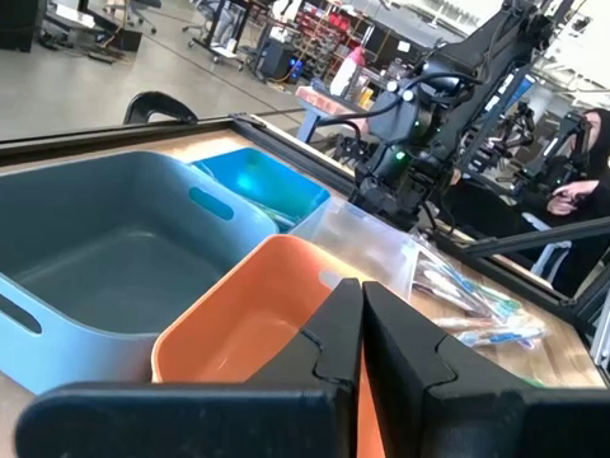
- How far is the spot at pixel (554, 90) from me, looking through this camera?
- 162.4 inches
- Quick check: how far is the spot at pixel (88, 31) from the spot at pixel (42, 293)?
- 171.2 inches
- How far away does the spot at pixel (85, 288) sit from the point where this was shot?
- 12.3 inches
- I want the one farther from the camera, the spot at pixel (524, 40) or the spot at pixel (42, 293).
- The spot at pixel (524, 40)
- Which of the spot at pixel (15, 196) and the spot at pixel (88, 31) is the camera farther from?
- The spot at pixel (88, 31)
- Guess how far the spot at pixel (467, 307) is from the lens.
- 22.1 inches
